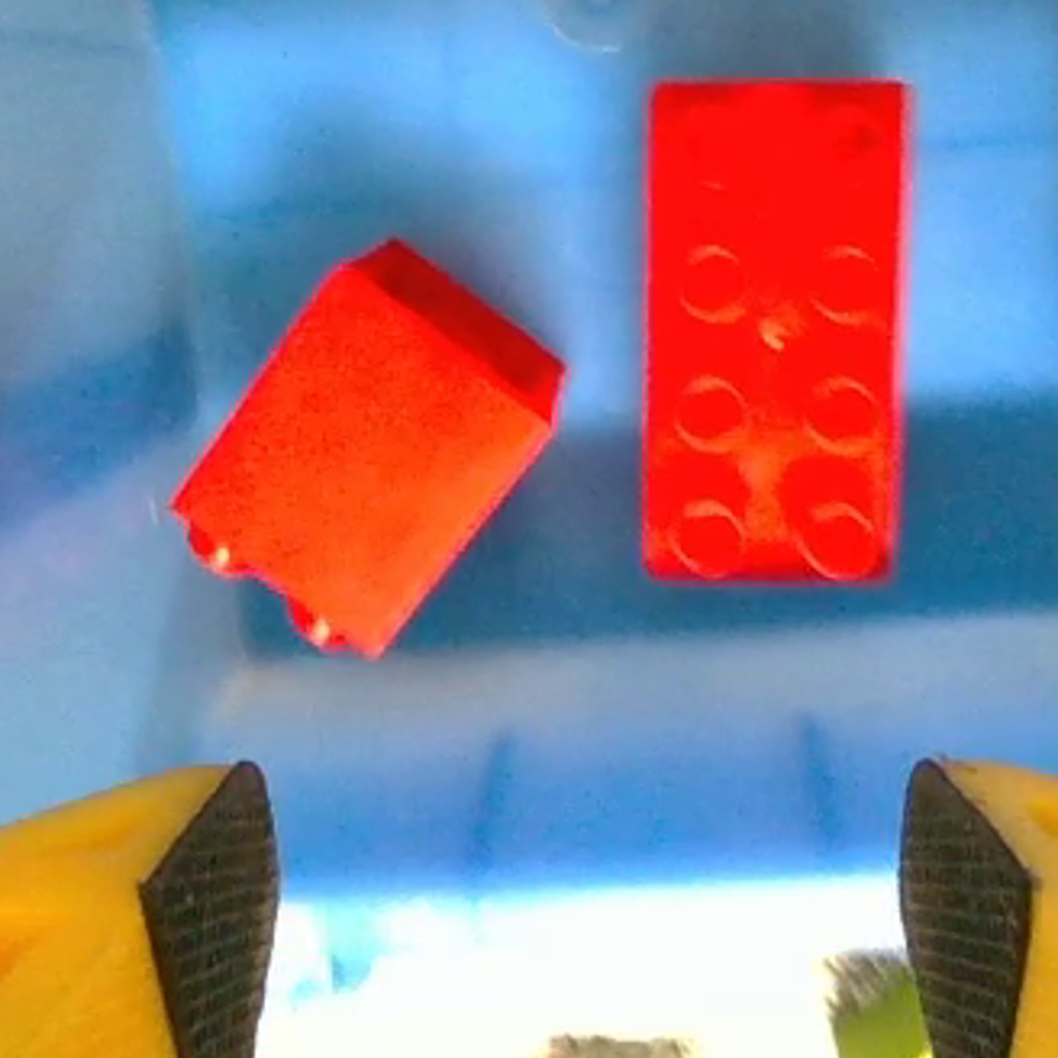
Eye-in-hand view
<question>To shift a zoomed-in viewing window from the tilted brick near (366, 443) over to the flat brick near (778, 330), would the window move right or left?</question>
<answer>right</answer>
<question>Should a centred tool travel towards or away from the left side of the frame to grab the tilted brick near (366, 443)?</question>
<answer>towards</answer>
